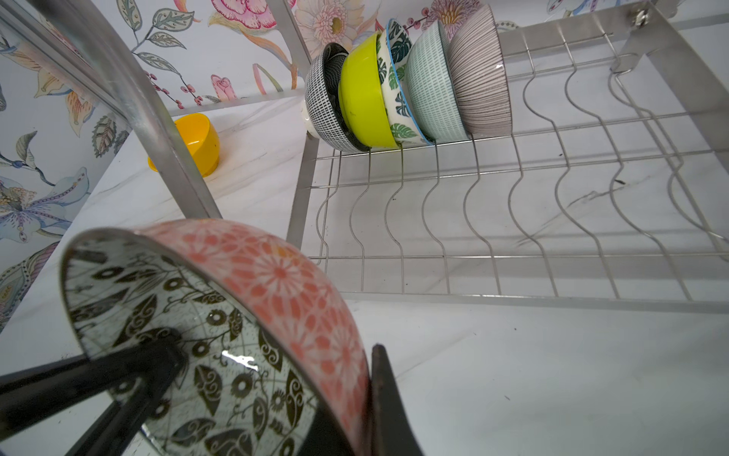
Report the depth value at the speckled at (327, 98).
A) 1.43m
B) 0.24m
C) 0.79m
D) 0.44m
B)
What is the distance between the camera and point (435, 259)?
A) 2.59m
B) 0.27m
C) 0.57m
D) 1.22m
B)
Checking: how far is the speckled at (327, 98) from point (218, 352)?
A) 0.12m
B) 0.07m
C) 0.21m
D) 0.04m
C)
